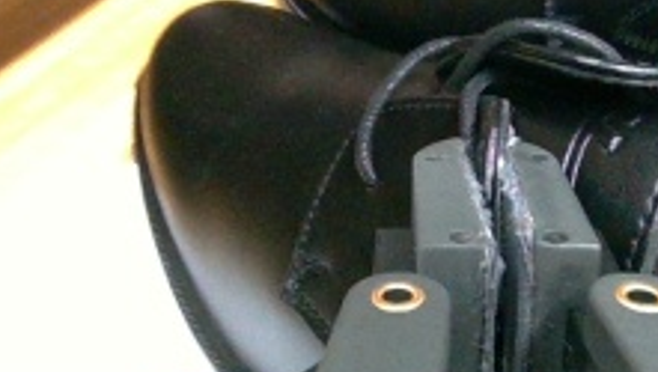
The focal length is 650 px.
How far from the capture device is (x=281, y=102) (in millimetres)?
175

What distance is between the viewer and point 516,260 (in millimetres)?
76

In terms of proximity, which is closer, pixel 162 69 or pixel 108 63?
pixel 162 69

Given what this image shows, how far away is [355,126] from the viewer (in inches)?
5.96

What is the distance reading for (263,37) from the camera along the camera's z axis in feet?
0.673

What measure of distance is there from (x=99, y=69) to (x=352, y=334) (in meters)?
0.238

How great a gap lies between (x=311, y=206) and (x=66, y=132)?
0.150m

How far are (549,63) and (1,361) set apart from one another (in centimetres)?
18.8

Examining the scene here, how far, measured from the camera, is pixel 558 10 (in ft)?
0.569

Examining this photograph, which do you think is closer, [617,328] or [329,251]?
[617,328]

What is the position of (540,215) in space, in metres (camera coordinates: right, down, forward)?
(0.027, 0.004, 0.079)

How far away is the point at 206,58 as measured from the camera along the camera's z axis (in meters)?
0.206

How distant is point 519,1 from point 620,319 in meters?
0.141

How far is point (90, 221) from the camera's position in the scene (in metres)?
0.237

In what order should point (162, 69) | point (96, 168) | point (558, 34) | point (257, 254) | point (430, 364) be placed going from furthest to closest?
point (96, 168)
point (162, 69)
point (257, 254)
point (558, 34)
point (430, 364)

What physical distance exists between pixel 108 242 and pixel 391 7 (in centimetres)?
12.5

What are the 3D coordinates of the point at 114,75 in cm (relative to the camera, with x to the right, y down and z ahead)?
(-8.4, -4.5, 27.1)

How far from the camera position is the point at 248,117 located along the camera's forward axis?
0.588 ft

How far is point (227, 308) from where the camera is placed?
163mm

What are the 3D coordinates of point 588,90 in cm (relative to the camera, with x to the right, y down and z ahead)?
(4.9, -1.8, 11.6)

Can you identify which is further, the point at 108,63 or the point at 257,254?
the point at 108,63

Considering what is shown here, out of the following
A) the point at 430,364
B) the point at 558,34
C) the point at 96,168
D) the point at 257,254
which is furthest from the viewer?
the point at 96,168
